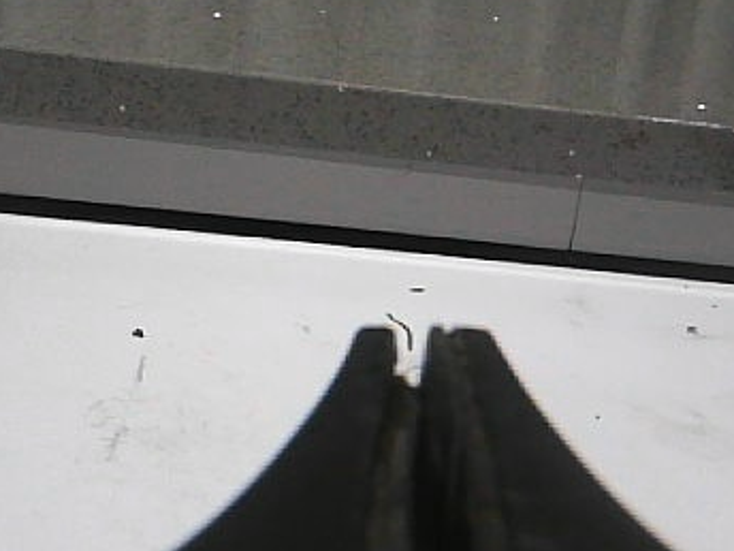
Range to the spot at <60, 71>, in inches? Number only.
22.2
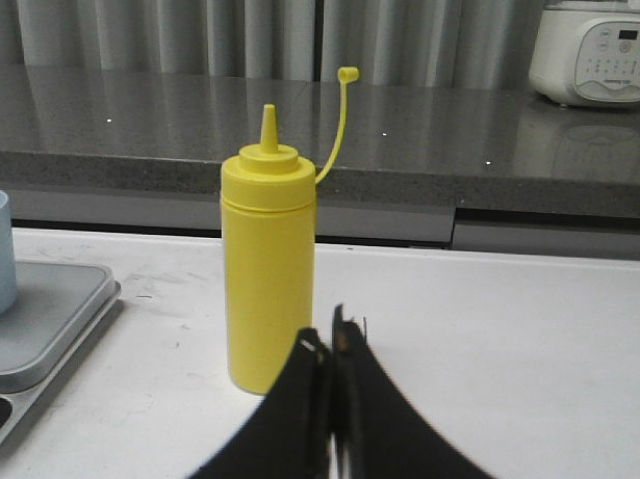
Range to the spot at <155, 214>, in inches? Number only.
23.8
